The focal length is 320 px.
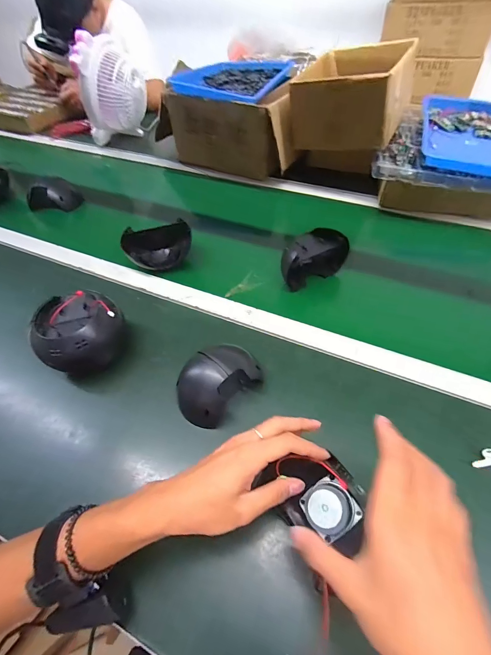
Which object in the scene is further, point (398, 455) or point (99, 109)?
point (99, 109)

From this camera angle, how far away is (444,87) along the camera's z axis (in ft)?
5.132

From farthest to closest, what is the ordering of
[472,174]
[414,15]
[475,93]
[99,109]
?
[475,93] → [414,15] → [99,109] → [472,174]

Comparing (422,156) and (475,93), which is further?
(475,93)

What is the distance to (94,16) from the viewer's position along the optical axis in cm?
113.5

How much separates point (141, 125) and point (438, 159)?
3.051 ft

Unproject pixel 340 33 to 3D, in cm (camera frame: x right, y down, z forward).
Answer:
(56.5, -174.4, 187.7)

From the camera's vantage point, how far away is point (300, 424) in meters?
0.342

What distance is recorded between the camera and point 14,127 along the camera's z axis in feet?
4.457

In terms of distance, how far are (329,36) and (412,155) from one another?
179.0 centimetres

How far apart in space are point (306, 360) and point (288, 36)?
2311mm

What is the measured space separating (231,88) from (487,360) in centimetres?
100.9

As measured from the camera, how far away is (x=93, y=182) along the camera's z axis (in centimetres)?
175.5

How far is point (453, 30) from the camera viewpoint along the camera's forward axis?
1414mm

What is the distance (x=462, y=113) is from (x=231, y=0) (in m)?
1.684

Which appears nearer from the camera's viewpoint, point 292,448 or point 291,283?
point 292,448

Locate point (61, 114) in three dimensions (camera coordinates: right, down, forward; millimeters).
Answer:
(-664, -765, 1157)

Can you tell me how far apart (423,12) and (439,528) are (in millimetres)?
2067

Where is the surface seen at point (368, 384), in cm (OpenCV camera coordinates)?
(18.2, 8.5, 46.1)

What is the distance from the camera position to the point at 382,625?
0.197 metres

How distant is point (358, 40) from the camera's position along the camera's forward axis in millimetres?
1886

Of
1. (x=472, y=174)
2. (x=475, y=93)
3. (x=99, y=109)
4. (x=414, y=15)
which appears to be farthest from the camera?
(x=475, y=93)

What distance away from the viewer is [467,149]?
2.338ft
